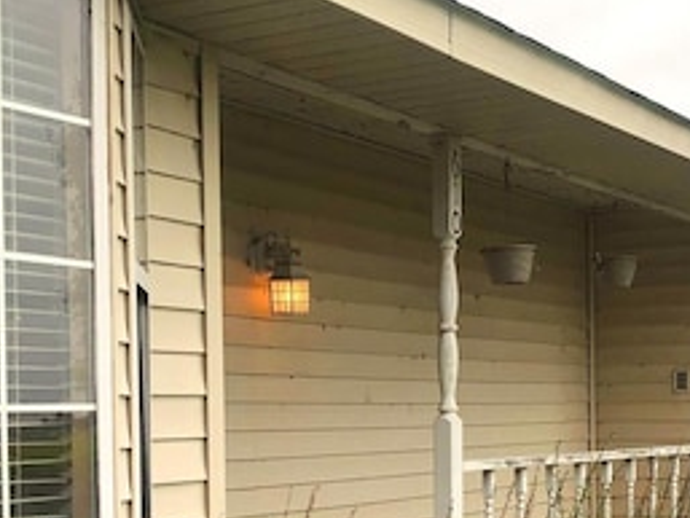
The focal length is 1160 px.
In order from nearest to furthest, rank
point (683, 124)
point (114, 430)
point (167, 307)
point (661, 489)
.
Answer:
point (114, 430) < point (167, 307) < point (683, 124) < point (661, 489)

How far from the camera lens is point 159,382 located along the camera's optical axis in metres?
3.96

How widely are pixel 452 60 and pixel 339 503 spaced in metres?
2.86

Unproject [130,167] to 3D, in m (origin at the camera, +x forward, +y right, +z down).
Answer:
(3.55, -0.62, -0.26)

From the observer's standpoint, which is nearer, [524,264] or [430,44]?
[430,44]

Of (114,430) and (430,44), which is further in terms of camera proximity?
(430,44)

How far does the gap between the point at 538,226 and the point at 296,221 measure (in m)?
2.56

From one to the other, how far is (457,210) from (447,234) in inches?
6.0

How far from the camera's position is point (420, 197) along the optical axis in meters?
7.16

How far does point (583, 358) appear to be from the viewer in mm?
8713

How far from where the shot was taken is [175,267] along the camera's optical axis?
409 cm

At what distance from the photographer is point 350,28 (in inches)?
165

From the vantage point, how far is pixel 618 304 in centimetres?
883

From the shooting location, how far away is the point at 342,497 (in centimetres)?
641

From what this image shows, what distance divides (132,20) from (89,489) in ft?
4.85

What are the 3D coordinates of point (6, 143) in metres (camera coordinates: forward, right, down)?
(3.12, -0.85, -0.28)

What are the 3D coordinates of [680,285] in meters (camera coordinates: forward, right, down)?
(8.59, 2.54, 0.19)

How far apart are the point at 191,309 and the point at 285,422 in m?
2.07

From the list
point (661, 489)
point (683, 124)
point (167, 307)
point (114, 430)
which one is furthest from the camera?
point (661, 489)

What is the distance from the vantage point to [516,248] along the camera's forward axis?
23.3 ft

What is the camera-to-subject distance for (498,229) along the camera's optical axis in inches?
307

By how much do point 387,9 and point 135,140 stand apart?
0.96 meters

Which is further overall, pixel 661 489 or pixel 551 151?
pixel 661 489
